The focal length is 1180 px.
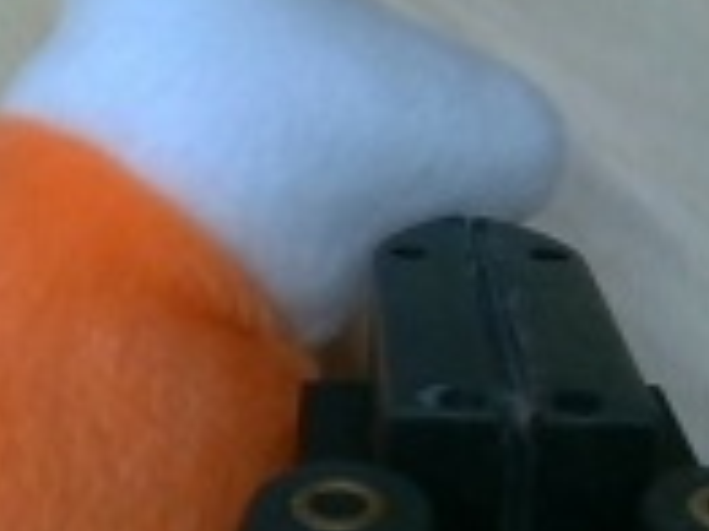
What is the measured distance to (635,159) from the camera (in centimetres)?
13.9

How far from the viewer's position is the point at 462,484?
7.6cm

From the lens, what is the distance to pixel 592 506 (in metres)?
0.076

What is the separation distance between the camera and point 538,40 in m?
0.144

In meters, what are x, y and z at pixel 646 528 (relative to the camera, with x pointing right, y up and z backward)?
(0.017, -0.015, -0.069)

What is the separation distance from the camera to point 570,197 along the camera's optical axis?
0.137 meters

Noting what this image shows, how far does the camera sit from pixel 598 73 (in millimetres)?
143

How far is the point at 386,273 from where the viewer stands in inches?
3.73

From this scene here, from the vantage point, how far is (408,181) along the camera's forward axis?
0.108 metres

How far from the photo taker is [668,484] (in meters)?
0.073

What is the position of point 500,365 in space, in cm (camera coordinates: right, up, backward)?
(1.0, -0.7, -8.1)
